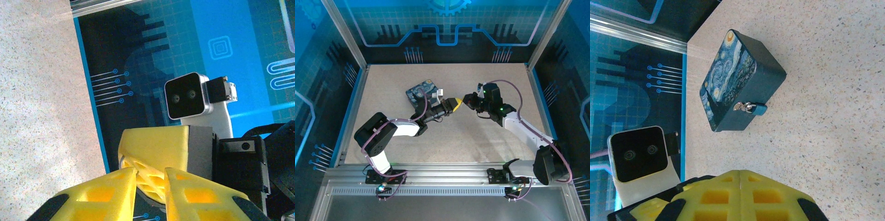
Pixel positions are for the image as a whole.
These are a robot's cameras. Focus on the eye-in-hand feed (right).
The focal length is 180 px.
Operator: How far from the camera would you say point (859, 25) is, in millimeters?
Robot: 231 millimeters
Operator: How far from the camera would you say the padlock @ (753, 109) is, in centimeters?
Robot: 34.5 centimeters
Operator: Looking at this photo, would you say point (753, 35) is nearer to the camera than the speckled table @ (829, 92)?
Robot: no
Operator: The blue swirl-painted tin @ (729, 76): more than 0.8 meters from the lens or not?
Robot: no
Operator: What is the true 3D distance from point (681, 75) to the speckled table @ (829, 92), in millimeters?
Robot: 697 millimeters
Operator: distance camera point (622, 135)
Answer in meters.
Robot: 0.151 meters
